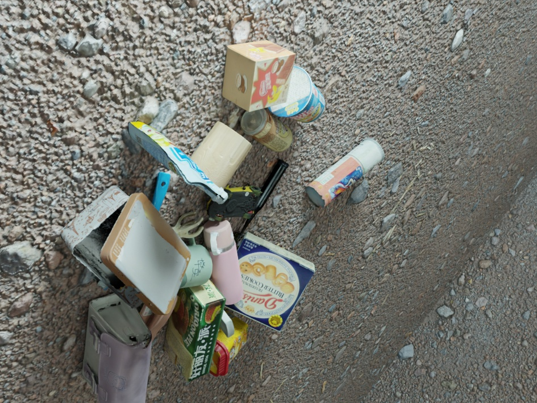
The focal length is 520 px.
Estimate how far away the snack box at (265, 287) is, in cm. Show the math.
Edge pixels: (238, 247), (309, 281)
Physical size ≈ 18.5 cm
Size in the image = sqrt((309 - 238)^2 + (281 - 247)^2) = 79 px
Depth = focal length * physical size / size in the image = 520 * 18.5 / 79 = 121.8 cm
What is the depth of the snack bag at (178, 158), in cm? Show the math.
Edge pixels: (129, 122), (224, 201)
Physical size ≈ 19.2 cm
Size in the image = sqrt((224 - 129)^2 + (201 - 122)^2) = 124 px
Depth = focal length * physical size / size in the image = 520 * 19.2 / 124 = 80.5 cm
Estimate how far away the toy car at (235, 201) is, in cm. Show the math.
Edge pixels: (207, 205), (258, 201)
Physical size ≈ 10.7 cm
Size in the image = sqrt((258 - 207)^2 + (205 - 201)^2) = 51 px
Depth = focal length * physical size / size in the image = 520 * 10.7 / 51 = 109.1 cm
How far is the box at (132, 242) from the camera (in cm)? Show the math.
Edge pixels: (78, 213), (170, 313)
Physical size ≈ 22.2 cm
Size in the image = sqrt((170 - 78)^2 + (313 - 213)^2) = 136 px
Depth = focal length * physical size / size in the image = 520 * 22.2 / 136 = 84.9 cm
